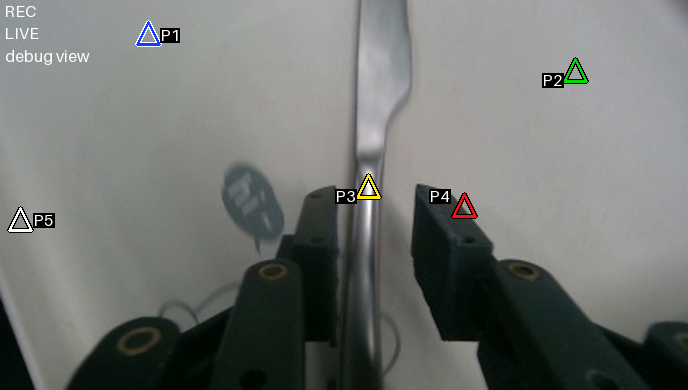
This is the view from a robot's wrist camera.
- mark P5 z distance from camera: 13.2 cm
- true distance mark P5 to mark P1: 8.8 cm
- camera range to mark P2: 13.3 cm
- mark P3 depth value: 12.7 cm
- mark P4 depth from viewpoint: 12.6 cm
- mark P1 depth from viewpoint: 14.5 cm
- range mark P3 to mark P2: 9.1 cm
